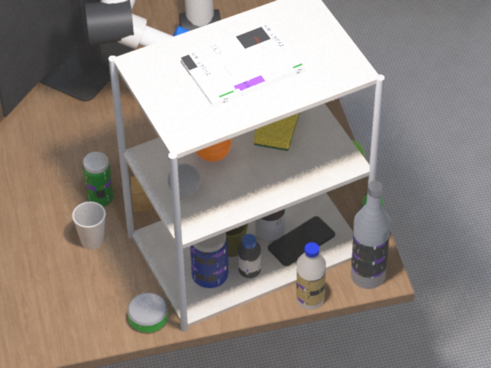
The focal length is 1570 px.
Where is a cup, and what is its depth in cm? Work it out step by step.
Location: (90, 224)
Opposite edges: (88, 202), (88, 248)
Apparent size = 248 - 202 = 46 px
Real size ≈ 10.4 cm
Depth = focal length * real size / apparent size = 1570 * 10.4 / 46 = 355.0 cm
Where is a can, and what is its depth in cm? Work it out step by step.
Location: (147, 313)
Opposite edges: (127, 312), (167, 312)
Apparent size = 167 - 127 = 40 px
Real size ≈ 8.4 cm
Depth = focal length * real size / apparent size = 1570 * 8.4 / 40 = 329.7 cm
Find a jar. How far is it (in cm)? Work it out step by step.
Location: (210, 261)
Opposite edges: (191, 261), (227, 259)
Apparent size = sqrt((227 - 191)^2 + (261 - 259)^2) = 36 px
Real size ≈ 7.6 cm
Depth = focal length * real size / apparent size = 1570 * 7.6 / 36 = 331.4 cm
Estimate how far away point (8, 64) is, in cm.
350.6
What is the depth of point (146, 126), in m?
3.70
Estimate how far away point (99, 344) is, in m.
3.31
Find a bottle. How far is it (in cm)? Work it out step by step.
Location: (249, 257)
Opposite edges: (238, 256), (260, 256)
Apparent size = 260 - 238 = 22 px
Real size ≈ 4.7 cm
Depth = focal length * real size / apparent size = 1570 * 4.7 / 22 = 335.4 cm
